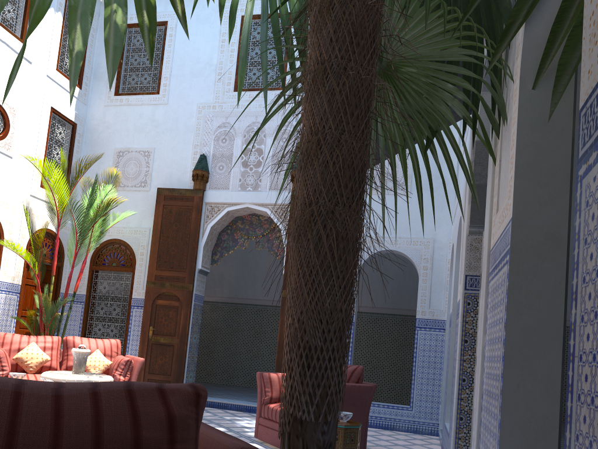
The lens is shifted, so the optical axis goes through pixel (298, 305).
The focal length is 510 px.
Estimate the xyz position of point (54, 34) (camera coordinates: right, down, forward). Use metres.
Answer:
(-2.85, -3.16, 5.97)

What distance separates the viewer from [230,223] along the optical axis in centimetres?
629

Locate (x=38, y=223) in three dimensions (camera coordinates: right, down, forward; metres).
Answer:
(-3.02, -0.95, 5.92)

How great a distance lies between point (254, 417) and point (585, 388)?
489 centimetres

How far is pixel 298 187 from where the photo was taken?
103 centimetres

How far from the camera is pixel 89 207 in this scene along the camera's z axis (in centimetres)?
518

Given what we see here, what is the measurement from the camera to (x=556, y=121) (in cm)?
147

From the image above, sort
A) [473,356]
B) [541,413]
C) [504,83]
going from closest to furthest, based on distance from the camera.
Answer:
[541,413] → [504,83] → [473,356]

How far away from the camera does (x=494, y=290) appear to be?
1749mm

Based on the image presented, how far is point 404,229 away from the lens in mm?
5523

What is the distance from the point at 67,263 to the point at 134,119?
201 centimetres

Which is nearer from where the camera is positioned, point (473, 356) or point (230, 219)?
point (473, 356)

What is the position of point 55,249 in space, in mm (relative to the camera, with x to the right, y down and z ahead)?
(-2541, -578, 5331)

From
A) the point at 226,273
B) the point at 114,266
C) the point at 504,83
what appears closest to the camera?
the point at 504,83

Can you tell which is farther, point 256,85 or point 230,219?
point 256,85

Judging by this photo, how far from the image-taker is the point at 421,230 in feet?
18.0

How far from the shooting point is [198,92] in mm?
6283

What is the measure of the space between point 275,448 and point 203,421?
4.02ft

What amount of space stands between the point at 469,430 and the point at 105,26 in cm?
269

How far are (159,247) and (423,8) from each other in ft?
15.9

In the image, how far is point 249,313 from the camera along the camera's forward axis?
8249mm

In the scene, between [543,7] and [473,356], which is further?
[473,356]

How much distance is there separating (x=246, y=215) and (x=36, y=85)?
8.97 feet
